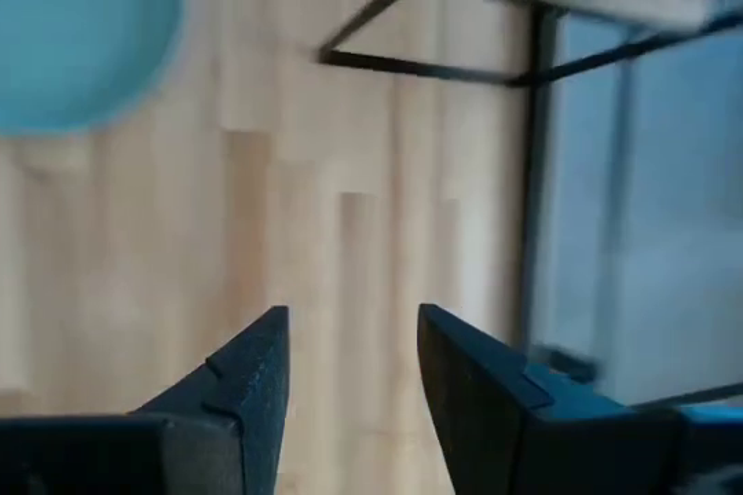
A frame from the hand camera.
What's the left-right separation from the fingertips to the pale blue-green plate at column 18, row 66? Left: 0.192 m.
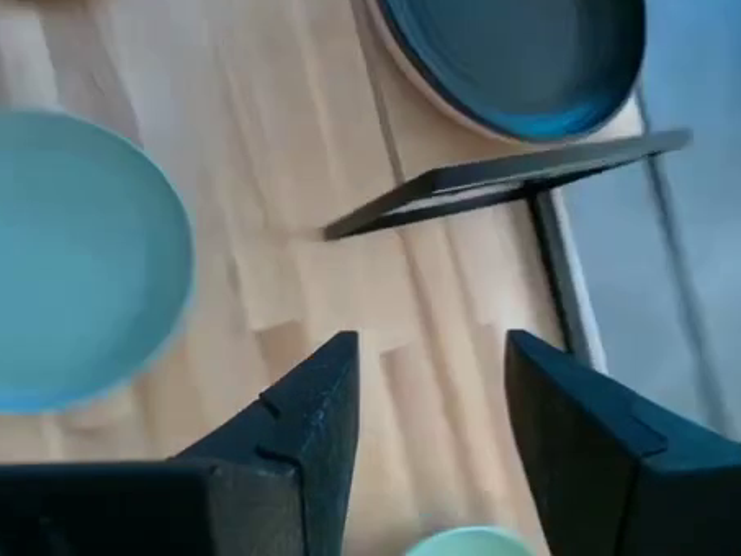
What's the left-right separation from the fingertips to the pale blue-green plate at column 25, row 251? Left: 0.242 m.
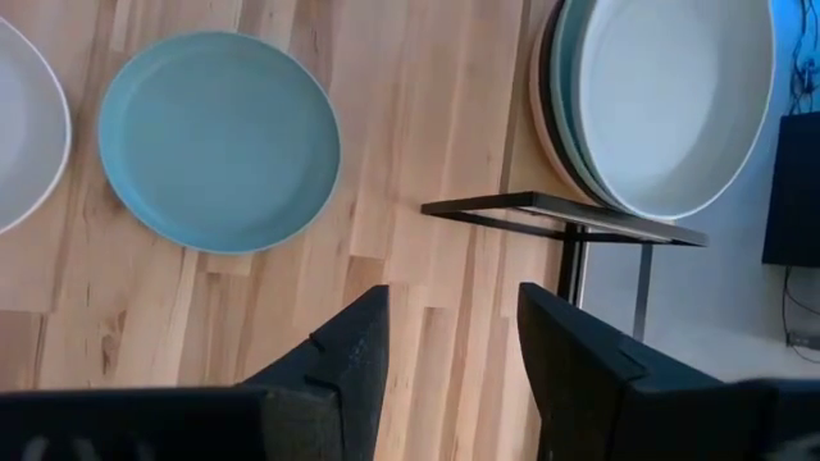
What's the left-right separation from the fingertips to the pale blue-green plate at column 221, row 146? Left: 0.182 m.
